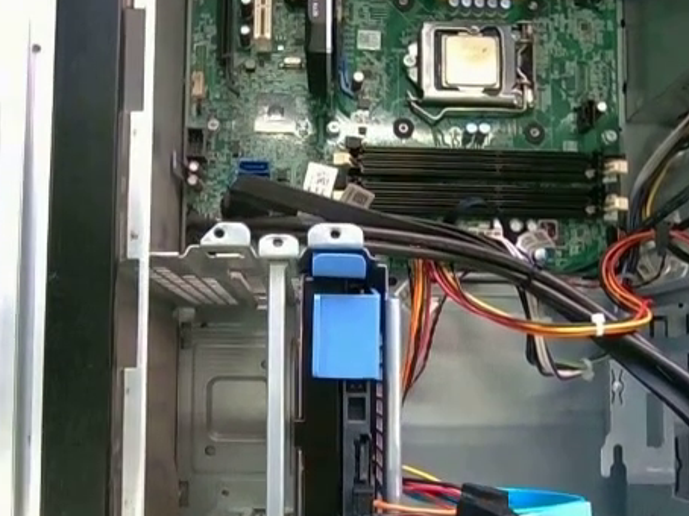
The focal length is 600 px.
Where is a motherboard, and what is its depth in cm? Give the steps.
Location: (454, 96)
Opposite edges: (187, 122), (618, 122)
Span in the image = 618 - 187 = 431 px
Physical span ≈ 24.4 cm
Depth = focal length · physical span / span in the image = 600 · 24.4 / 431 = 34.0 cm
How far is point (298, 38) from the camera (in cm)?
33.5
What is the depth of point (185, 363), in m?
0.34
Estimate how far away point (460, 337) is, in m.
0.35
